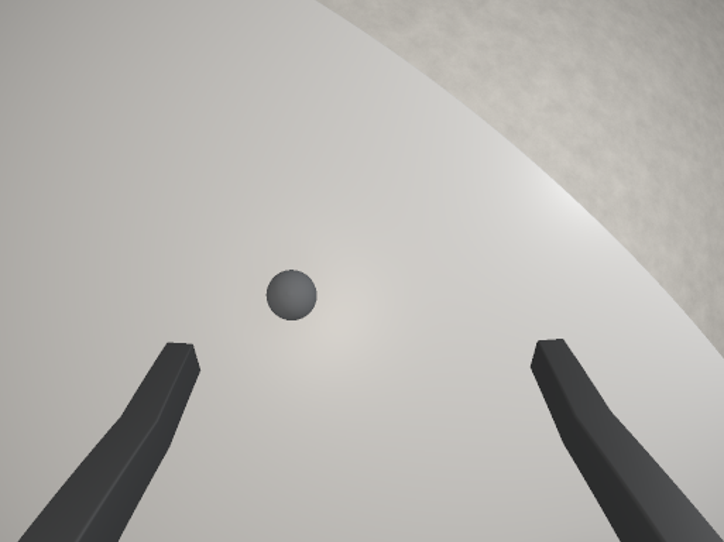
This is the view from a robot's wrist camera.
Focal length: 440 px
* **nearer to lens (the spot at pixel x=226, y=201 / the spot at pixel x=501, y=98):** The spot at pixel x=226, y=201
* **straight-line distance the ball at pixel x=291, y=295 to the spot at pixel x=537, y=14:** 126.5 centimeters
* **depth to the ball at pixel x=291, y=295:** 31.9 centimeters
